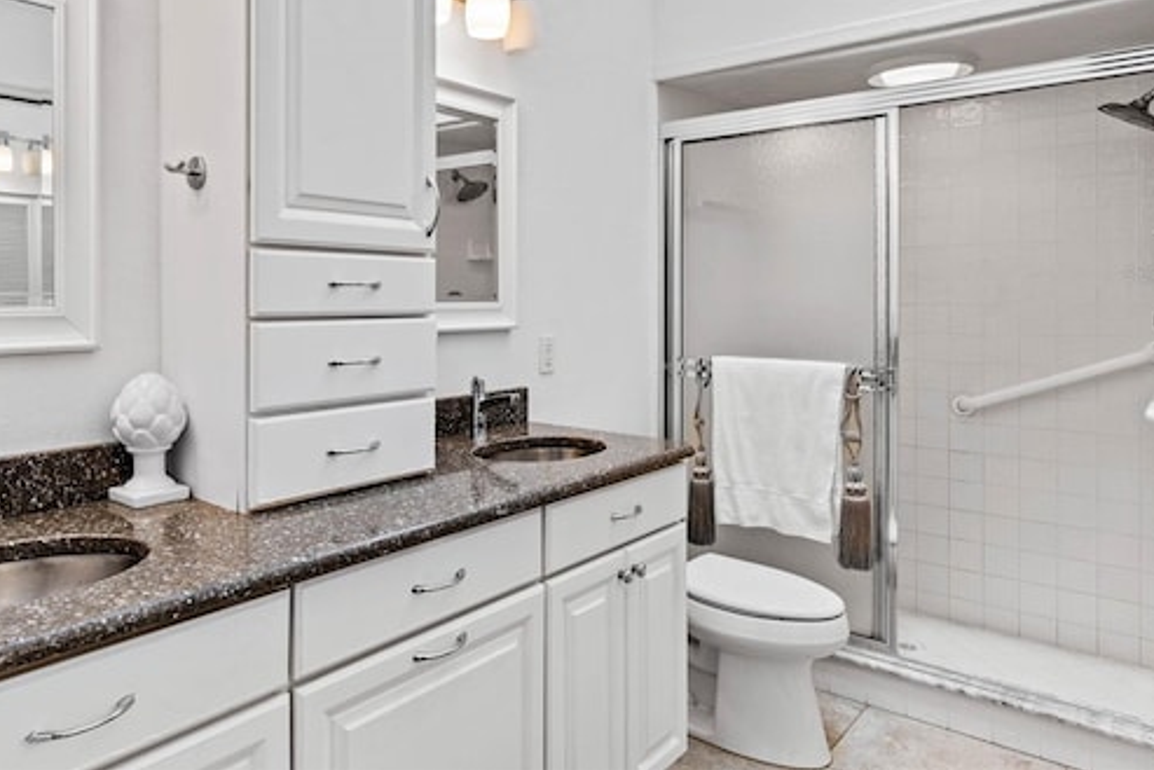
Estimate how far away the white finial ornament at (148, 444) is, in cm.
151.1
